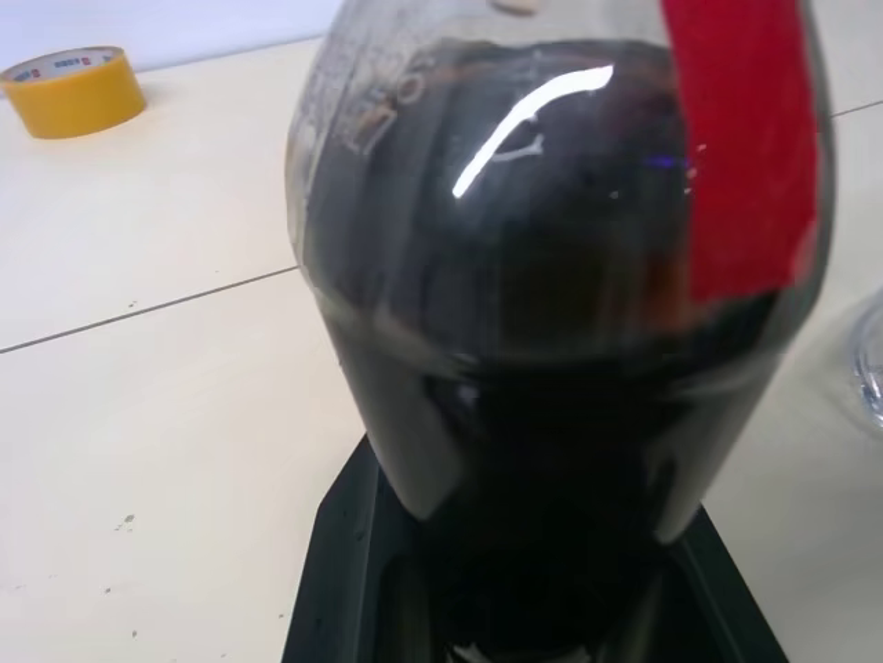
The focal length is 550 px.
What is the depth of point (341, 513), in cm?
6.4
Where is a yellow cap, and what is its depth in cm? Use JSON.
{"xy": [80, 90], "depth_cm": 37.0}
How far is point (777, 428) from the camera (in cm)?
16.1
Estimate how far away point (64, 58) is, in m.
0.410
